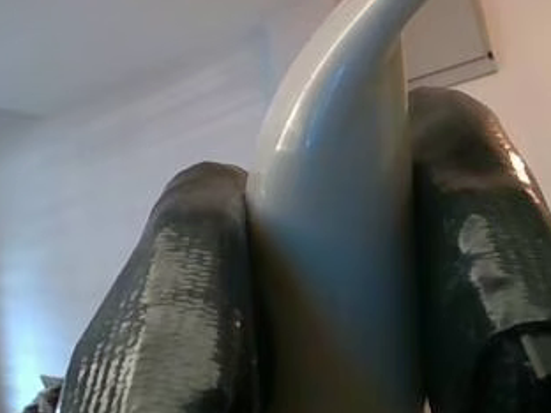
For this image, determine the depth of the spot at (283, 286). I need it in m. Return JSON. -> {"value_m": 0.077}
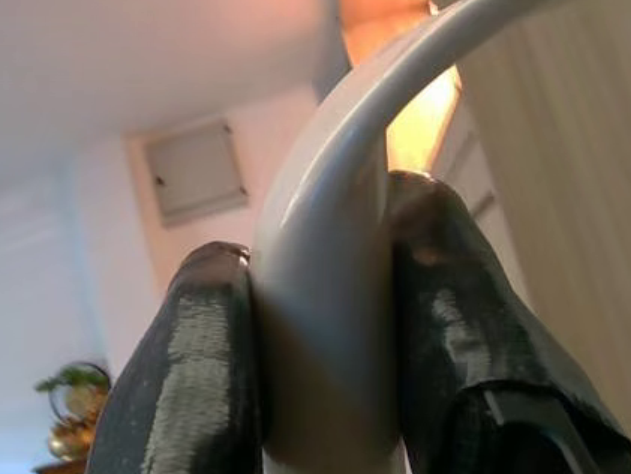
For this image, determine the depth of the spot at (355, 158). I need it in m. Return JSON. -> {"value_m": 0.071}
